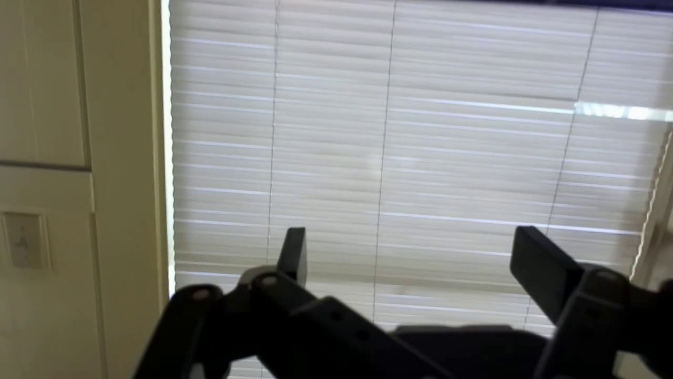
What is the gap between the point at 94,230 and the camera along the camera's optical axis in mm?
743

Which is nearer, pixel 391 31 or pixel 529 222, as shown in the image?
pixel 391 31

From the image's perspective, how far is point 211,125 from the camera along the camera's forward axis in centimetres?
70.6

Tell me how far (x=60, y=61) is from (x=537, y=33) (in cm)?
81.9

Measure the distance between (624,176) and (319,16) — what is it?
62.7cm

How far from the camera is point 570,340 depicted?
0.08 metres

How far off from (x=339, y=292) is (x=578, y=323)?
0.72m

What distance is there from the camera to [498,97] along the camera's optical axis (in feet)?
2.25

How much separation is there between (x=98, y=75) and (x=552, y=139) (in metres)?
0.81

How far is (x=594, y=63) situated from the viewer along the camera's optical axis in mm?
670

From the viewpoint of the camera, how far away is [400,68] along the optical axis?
2.221ft

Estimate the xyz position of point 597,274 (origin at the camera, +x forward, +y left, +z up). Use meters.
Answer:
(0.117, -0.079, -0.025)

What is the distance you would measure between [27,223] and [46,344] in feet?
0.89

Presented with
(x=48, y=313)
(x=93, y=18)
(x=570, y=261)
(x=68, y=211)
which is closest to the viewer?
(x=570, y=261)

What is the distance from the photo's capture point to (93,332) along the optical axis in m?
0.80

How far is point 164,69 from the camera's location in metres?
0.67

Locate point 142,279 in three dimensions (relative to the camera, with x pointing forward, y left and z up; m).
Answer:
(0.766, 0.390, -0.173)

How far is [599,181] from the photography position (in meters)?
0.72

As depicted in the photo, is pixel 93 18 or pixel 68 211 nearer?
pixel 93 18

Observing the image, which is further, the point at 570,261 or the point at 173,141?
the point at 173,141

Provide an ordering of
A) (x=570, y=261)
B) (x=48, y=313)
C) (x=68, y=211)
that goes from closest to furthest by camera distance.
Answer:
1. (x=570, y=261)
2. (x=68, y=211)
3. (x=48, y=313)

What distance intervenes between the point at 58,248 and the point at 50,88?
306 millimetres

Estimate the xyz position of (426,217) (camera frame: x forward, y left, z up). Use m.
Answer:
(0.745, -0.170, -0.049)
